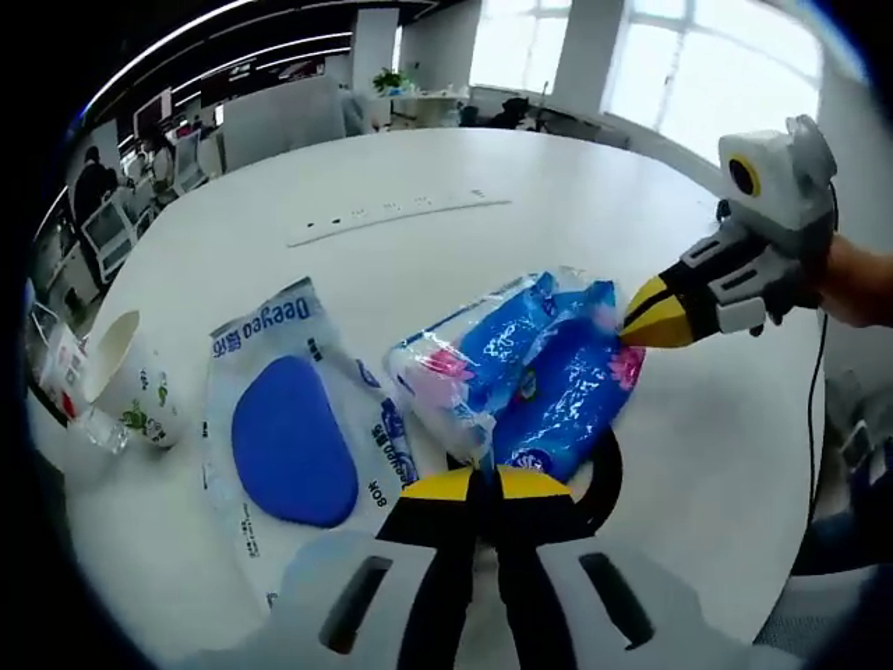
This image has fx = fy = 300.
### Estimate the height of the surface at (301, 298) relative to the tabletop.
approximately 22 millimeters

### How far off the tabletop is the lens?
approximately 161 millimeters

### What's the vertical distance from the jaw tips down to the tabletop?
approximately 33 millimeters

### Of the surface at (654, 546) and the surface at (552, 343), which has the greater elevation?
the surface at (552, 343)

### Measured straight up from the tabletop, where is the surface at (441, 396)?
approximately 46 millimeters

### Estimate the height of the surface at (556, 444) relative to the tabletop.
approximately 33 millimeters

